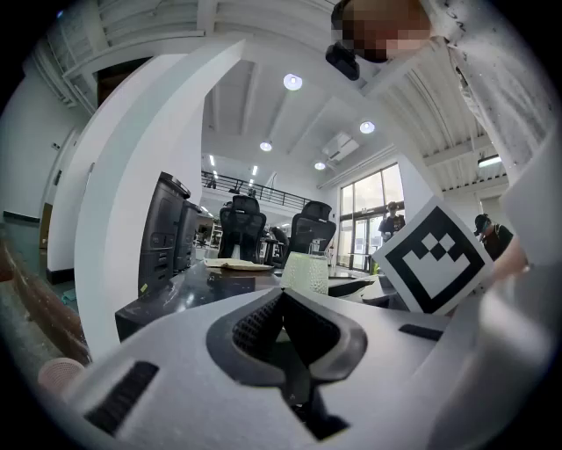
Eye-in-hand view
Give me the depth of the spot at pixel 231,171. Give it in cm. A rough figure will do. 657
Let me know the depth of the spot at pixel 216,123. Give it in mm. 4862
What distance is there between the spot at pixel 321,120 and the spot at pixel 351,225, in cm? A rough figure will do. 512
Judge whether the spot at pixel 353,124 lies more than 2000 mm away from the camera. Yes
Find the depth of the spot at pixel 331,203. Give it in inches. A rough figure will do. 293
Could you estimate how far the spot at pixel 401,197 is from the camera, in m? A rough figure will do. 4.27
